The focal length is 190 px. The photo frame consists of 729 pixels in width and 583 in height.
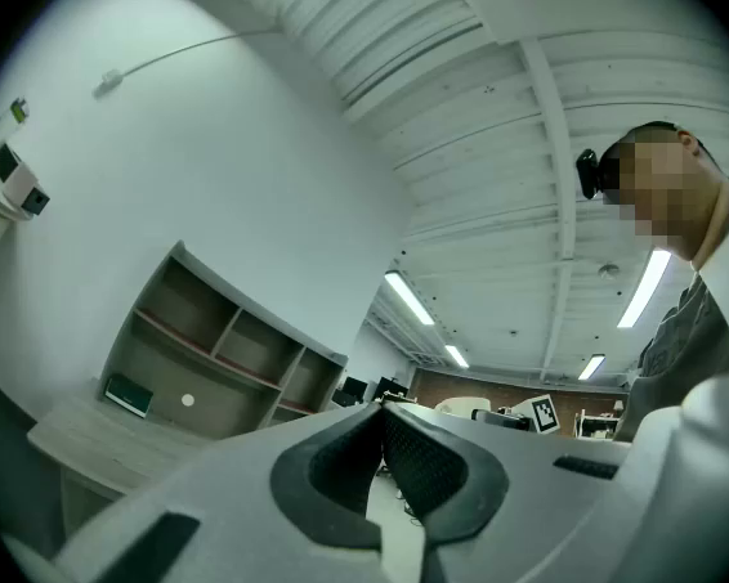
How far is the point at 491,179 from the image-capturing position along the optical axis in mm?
1310

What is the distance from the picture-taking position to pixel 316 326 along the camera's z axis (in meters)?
1.02

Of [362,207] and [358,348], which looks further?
[358,348]

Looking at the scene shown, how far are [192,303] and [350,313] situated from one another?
82.8cm

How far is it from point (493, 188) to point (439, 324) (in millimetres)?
2893

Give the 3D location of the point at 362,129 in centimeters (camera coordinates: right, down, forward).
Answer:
(-2.6, -131.8, 133.8)

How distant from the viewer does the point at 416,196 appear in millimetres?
1771

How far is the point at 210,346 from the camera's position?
25.65 inches

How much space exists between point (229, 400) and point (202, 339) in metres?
0.29

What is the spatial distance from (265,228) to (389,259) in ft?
2.99

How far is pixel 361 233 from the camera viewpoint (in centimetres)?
128.7

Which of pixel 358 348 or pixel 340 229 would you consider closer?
pixel 340 229

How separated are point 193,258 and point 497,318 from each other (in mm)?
3614

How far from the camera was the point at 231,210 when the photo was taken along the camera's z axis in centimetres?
74.4

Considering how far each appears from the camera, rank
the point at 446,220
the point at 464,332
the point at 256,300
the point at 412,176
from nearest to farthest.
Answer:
the point at 256,300 → the point at 412,176 → the point at 446,220 → the point at 464,332

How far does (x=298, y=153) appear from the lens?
0.96 meters

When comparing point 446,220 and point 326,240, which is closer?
point 326,240

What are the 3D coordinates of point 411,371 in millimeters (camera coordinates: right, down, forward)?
(1541, 2625, 5955)

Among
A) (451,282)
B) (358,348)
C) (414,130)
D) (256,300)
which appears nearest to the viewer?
(256,300)

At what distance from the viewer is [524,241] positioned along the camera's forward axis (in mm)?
1573

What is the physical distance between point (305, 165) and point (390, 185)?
804 millimetres

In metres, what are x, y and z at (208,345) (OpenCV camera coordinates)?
(-0.630, 0.207, 0.645)

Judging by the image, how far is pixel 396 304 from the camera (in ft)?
12.45
